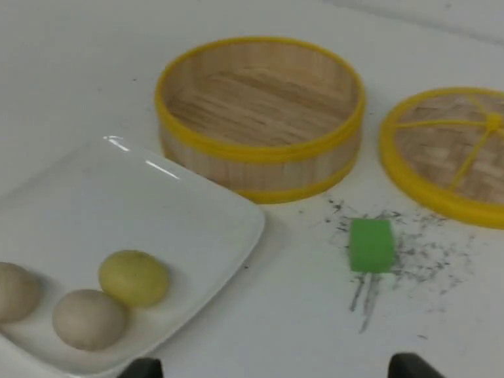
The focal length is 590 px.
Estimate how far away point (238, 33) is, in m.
0.844
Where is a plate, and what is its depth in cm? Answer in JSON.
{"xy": [94, 190], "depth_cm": 59.9}
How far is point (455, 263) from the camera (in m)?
0.527
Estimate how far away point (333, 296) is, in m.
0.503
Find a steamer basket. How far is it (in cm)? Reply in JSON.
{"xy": [259, 154], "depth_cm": 55.0}
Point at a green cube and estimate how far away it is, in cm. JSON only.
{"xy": [371, 245], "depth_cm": 50.0}
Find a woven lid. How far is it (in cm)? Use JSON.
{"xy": [488, 157], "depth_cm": 58.4}
